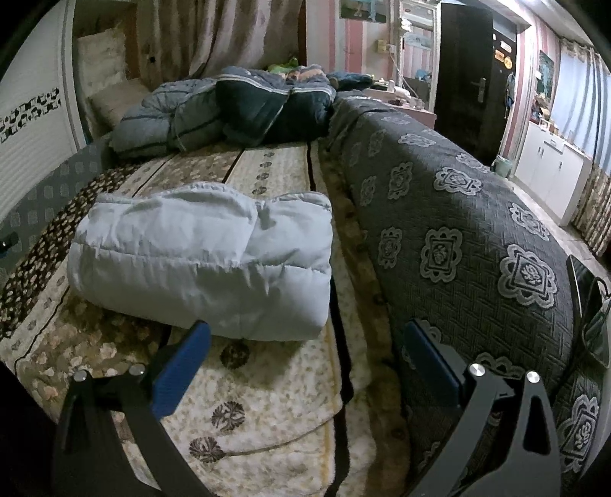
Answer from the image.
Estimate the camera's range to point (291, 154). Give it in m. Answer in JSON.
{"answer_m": 0.839}
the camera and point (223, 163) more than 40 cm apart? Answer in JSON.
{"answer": true}
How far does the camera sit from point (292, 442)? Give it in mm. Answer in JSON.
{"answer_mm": 217}
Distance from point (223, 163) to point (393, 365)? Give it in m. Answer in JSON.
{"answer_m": 0.868}
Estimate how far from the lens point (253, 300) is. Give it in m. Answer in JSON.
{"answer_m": 0.278}
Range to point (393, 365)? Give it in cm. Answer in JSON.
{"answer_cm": 29.1}
